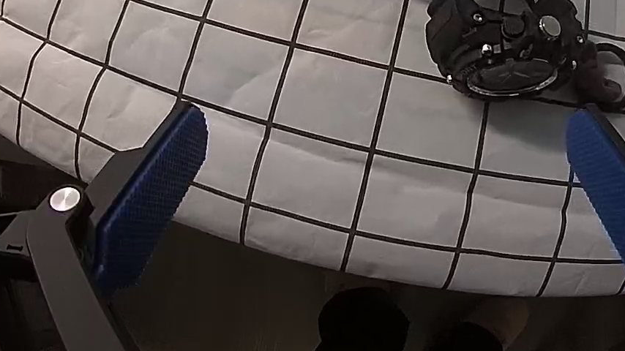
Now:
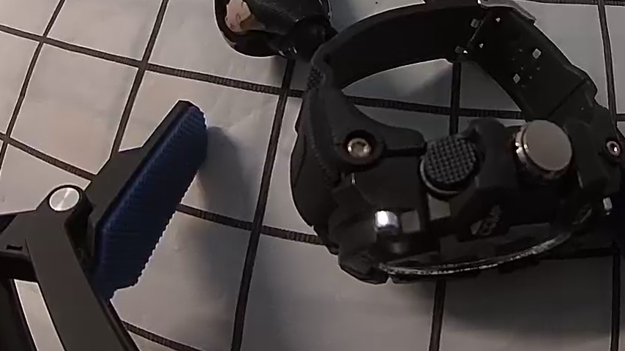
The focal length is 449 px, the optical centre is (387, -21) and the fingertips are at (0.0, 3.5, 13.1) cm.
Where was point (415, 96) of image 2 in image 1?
[480, 2]
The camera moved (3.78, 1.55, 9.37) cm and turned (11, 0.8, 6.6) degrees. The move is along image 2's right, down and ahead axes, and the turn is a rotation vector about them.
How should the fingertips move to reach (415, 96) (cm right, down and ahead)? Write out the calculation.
Same point in image 1: (480, 2)
Lens distortion: small
With the camera's turn undone = (480, 2) rotated by (-11, -0.8, -6.6) degrees = (483, 79)
Parallax in x = 483 - 415 = 68 px
Pixels from centre = 483 - 387 = 96 px
Depth = (focal length * move right - pixels from centre * move ahead) / parallax = (449 * 3.78 - 96 * 9.37) / 68 = (1697.22 - 899.52) / 68 = 797.7 / 68 = 11.7 cm
Right of the camera = (x - centre x) * depth / focal length = (415 - 387) * 11.7 / 449 = 0.7 cm
Down from the camera = (y - centre y) * depth / focal length = (96 - (-21)) * 11.7 / 449 = 3.0 cm
Offset = (right, down, depth) - fingertips = (0.7, 3.0, 11.7) - (0.0, 3.5, 13.1) = (0.7, -0.5, -1.4) cm
Between the fingers? yes
